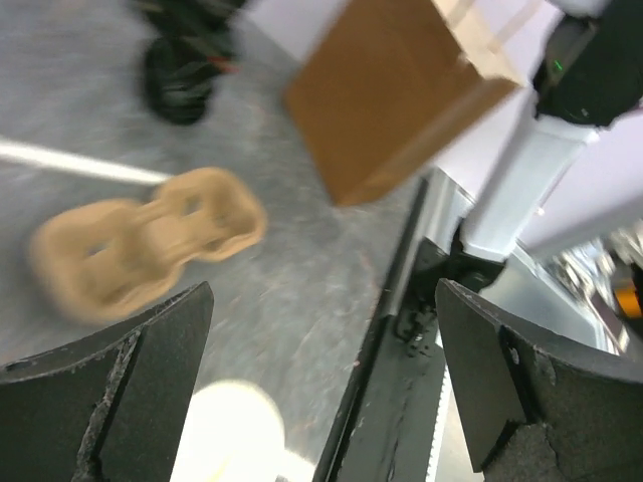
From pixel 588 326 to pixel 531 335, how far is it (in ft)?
3.093

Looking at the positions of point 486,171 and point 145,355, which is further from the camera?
point 486,171

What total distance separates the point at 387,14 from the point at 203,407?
45.2cm

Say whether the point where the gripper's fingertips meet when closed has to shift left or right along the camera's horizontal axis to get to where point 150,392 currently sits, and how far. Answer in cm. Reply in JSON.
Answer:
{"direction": "left", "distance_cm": 4.4}

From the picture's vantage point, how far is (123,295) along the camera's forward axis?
0.341m

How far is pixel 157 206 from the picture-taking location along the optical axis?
0.392 metres

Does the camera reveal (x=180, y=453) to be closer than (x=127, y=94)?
Yes

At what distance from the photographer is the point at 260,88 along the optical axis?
61.8 cm

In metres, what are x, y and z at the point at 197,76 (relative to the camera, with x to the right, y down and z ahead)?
(-0.135, -0.173, 0.407)

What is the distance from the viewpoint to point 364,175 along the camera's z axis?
535mm

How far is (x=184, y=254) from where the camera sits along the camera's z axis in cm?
38.5

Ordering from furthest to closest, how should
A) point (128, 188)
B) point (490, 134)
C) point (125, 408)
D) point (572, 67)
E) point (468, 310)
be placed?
point (490, 134)
point (128, 188)
point (572, 67)
point (468, 310)
point (125, 408)

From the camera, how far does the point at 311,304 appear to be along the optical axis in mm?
490

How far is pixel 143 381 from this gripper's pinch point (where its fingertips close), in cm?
7.1

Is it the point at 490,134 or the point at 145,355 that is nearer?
the point at 145,355

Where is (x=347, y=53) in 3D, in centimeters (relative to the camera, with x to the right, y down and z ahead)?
(2.6, -24.8, 51.5)

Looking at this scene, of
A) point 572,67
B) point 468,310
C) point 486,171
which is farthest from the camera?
point 486,171

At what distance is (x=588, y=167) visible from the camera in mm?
694

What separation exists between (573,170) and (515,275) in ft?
0.732

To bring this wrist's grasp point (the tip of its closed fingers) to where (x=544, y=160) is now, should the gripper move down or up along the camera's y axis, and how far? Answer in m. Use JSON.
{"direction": "up", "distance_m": 0.097}

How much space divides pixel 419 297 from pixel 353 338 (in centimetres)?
14.2

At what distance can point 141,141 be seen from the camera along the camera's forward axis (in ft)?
1.510

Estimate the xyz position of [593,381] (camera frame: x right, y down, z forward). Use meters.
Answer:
(0.043, 0.022, 0.062)

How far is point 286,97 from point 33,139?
0.351 m

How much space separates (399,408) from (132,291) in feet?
1.121

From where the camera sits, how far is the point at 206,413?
0.283m

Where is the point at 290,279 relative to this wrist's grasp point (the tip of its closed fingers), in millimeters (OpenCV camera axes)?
(-44, 28, 341)
